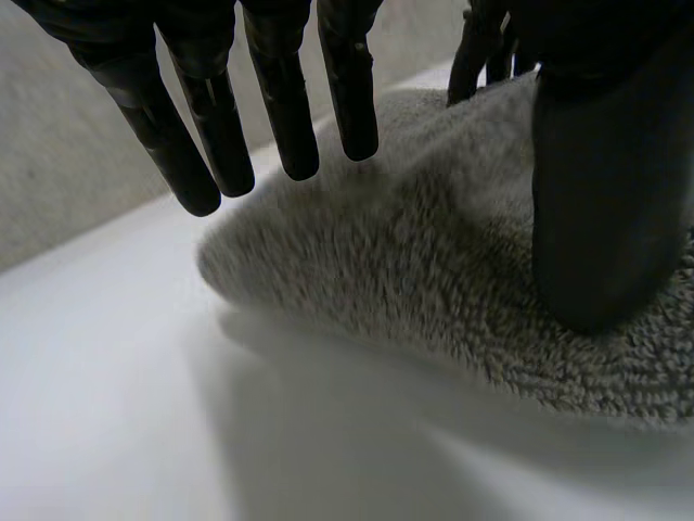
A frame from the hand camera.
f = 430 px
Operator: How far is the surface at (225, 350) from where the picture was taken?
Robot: 10.4 in
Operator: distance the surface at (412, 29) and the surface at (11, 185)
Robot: 27.6 in
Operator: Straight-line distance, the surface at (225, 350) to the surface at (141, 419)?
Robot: 2.3 in
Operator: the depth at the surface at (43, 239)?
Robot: 23.3 in
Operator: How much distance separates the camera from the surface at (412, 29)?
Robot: 31.3 in
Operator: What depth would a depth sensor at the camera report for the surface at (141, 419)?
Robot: 9.0 in
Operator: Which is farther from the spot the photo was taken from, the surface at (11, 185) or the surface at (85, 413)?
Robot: the surface at (11, 185)
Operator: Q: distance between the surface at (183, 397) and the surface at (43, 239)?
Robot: 19.8 in
